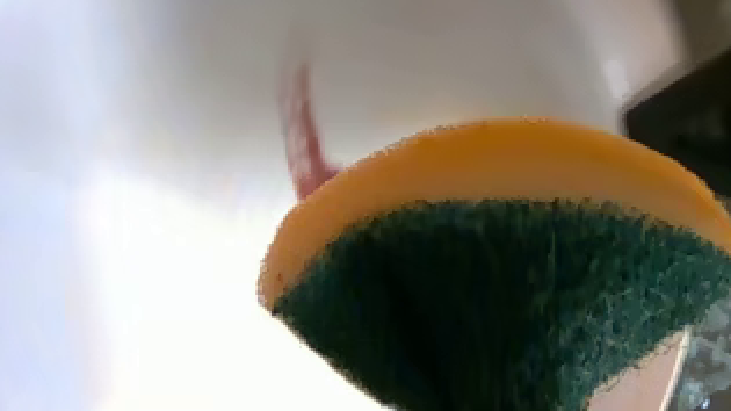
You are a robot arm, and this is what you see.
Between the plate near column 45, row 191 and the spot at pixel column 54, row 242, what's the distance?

About 0.9 cm apart.

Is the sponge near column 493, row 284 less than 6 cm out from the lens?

nope

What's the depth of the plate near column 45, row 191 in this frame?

Maybe 14.0 cm.

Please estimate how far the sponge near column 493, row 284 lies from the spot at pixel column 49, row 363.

Roughly 9.6 cm in a straight line.

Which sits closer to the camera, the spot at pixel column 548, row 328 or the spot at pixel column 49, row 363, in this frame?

The spot at pixel column 548, row 328 is in front.

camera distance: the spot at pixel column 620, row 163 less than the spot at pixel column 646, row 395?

yep

